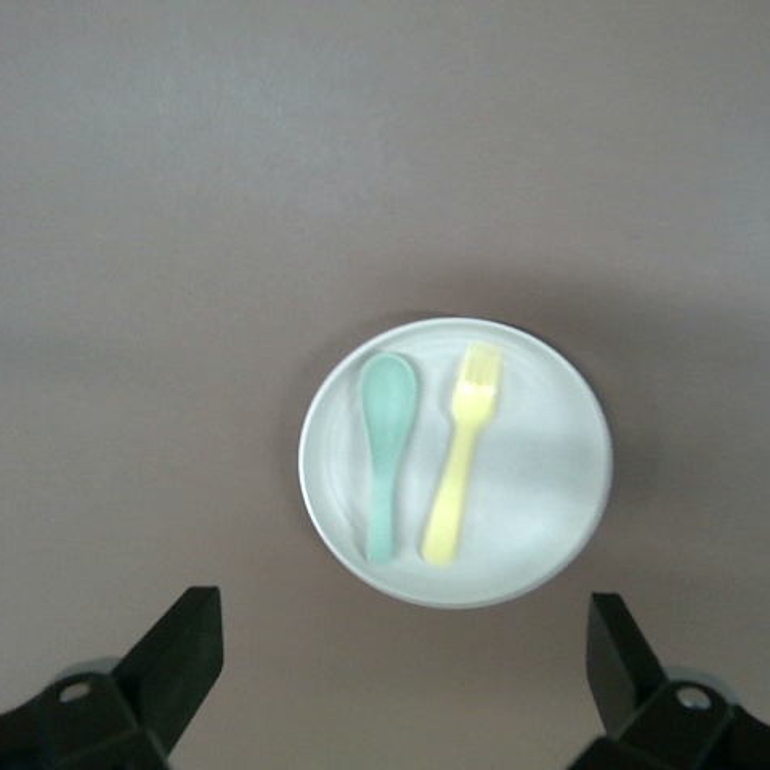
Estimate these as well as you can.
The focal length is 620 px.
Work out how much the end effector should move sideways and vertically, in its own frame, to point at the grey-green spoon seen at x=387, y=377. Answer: Left: 0.027 m, then up: 0.050 m.
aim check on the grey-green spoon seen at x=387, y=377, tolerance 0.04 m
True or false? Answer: False.
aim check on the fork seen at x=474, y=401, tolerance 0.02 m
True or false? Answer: False.
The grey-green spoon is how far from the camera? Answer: 0.399 m.
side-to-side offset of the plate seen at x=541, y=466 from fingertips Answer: Right: 0.076 m.
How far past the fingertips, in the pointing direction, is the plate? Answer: 0.259 m.
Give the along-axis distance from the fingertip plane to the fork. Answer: 0.244 m.
